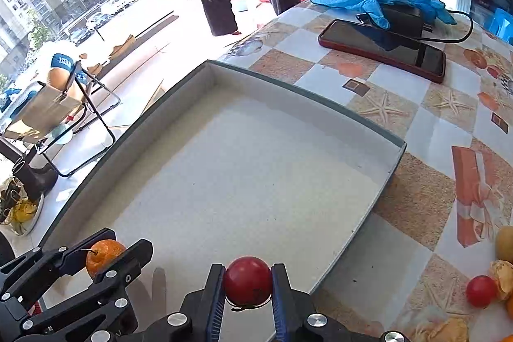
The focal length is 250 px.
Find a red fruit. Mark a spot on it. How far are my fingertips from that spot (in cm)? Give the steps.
Where the fingertips would meet: at (251, 276), depth: about 12.9 cm
Red fruit: at (247, 277), depth: about 11.0 cm
Ahead = object depth - fingertip depth = 11.0 - 12.9 = -1.9 cm
Right of the fingertips: about -0.2 cm
Down from the fingertips: about -0.5 cm
Distance = sqrt(ahead^2 + right^2 + down^2) = sqrt((-1.9)^2 + (-0.2)^2 + (-0.5)^2) = 2.0 cm
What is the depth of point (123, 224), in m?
0.211
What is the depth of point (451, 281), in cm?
13.0
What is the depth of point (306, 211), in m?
0.178
